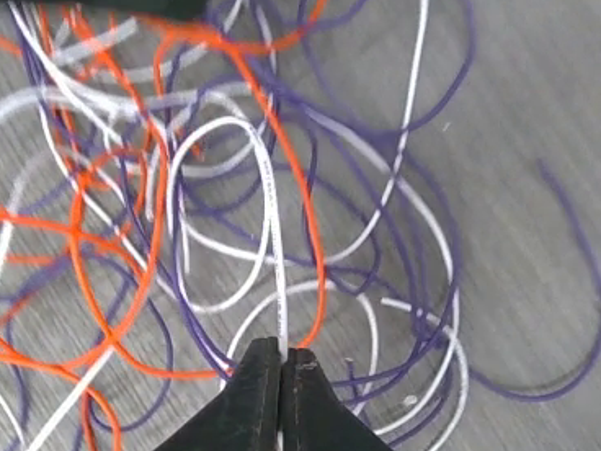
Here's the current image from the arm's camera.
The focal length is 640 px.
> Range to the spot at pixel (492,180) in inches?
8.7 inches
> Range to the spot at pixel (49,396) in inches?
9.3 inches
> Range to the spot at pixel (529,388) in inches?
8.6 inches
